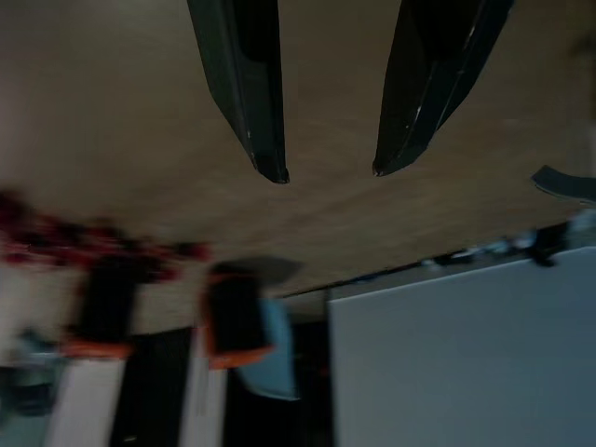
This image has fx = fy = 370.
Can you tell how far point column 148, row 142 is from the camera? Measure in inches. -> Looks like 8.8 in.
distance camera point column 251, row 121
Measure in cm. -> Estimated at 7.6 cm.
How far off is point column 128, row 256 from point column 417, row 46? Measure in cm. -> 34.4 cm
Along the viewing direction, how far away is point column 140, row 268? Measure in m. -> I'd say 0.374 m.
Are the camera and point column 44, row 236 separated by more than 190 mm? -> Yes.
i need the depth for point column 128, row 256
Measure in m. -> Point column 128, row 256 sits about 0.355 m away.
